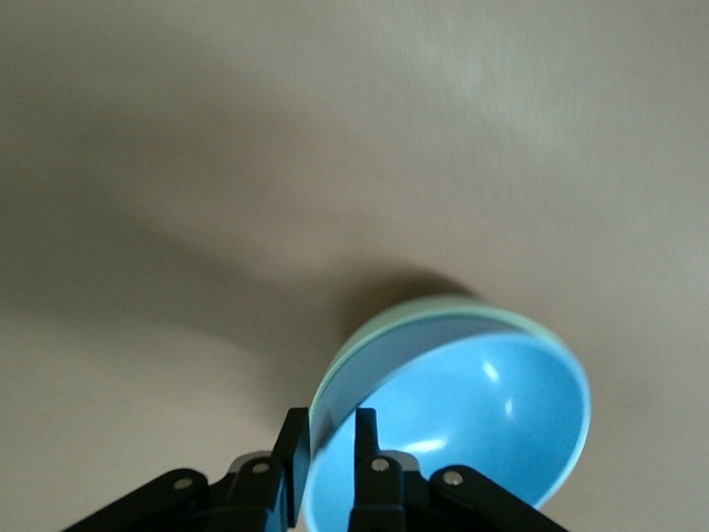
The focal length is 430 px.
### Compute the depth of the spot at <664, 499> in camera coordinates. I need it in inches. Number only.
13.2

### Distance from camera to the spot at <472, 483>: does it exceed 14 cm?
No.

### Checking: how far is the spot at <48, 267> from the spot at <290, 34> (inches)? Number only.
6.2

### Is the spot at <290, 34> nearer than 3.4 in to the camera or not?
No.

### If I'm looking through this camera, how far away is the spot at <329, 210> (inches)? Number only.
8.3

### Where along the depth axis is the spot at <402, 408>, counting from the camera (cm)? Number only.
24.2

